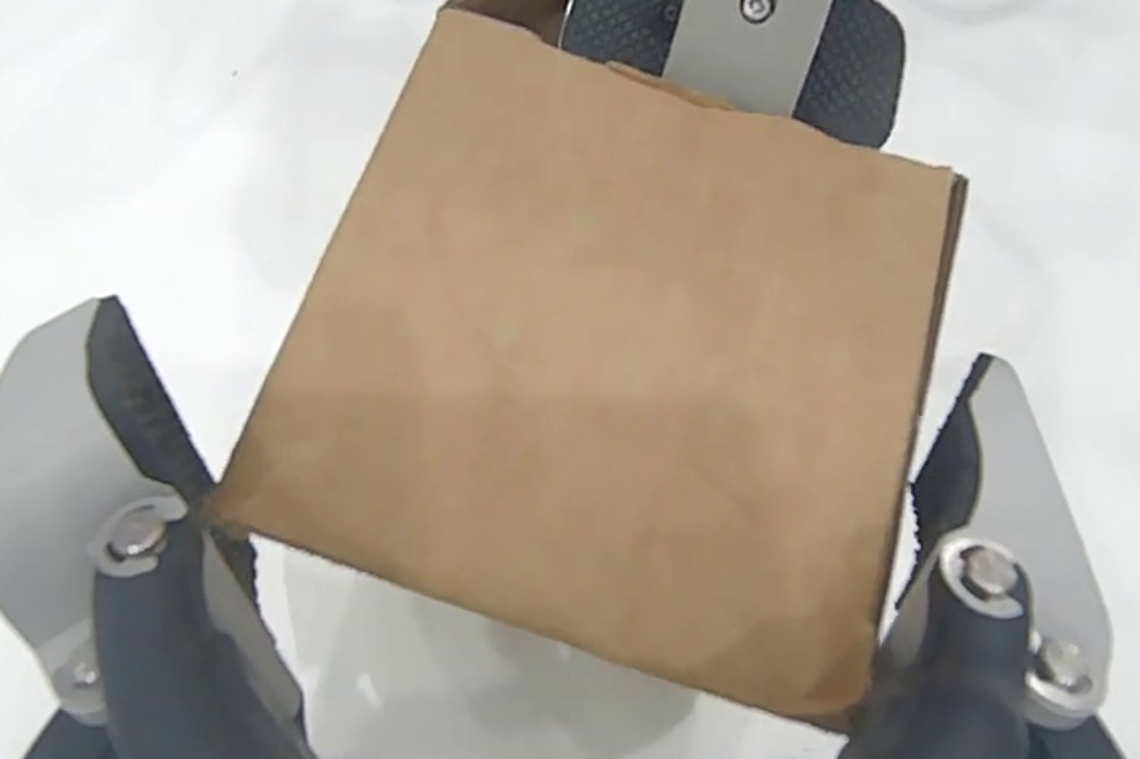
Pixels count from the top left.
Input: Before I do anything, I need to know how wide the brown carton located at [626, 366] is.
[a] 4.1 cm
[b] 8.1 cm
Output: b
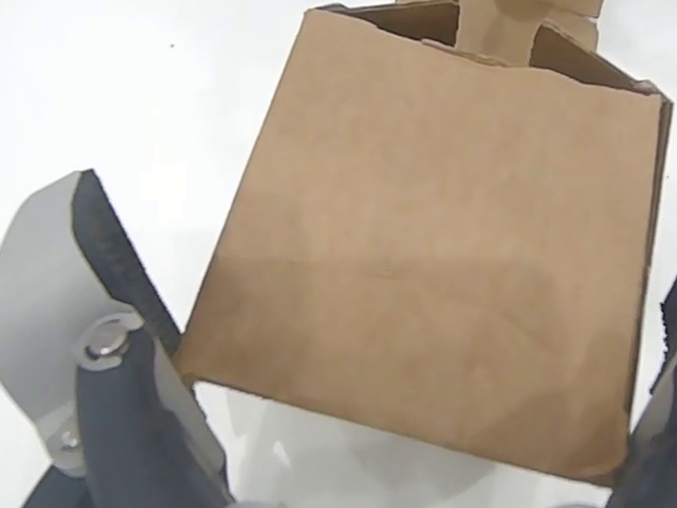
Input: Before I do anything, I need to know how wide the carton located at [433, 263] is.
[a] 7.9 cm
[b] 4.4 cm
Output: a
